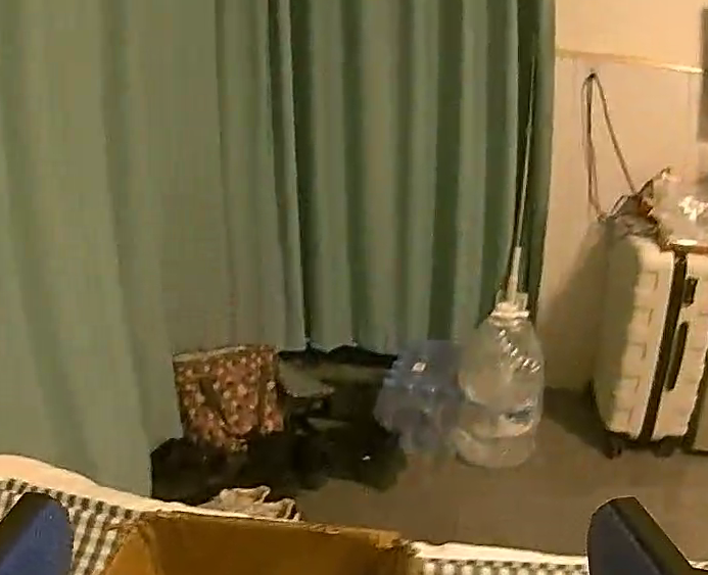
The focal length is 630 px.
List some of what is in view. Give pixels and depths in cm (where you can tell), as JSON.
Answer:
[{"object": "suitcase", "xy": [654, 336], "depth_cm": 161.7}, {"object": "water jug", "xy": [501, 387]}]

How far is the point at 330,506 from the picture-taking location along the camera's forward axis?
154.7 centimetres

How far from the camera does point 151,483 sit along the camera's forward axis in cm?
149.0

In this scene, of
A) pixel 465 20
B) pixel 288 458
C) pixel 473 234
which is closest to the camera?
pixel 288 458

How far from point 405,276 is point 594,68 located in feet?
3.185

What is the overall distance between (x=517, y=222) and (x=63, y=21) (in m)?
1.537

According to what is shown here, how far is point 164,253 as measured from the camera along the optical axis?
1616 mm

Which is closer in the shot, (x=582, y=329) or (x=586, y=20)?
(x=586, y=20)

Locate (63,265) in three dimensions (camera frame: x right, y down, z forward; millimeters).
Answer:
(-524, -45, 1059)

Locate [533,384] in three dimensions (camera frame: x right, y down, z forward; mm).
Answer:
(488, 259, 1649)

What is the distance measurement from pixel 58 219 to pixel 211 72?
0.786 meters

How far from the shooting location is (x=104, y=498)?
0.664m

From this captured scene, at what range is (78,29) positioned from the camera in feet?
3.407

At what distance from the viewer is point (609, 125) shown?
1.859 meters

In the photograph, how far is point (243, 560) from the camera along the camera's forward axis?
469mm

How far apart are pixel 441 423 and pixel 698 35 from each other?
147.2cm

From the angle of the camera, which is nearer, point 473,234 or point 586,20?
point 586,20

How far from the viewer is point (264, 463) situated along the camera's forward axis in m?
1.570
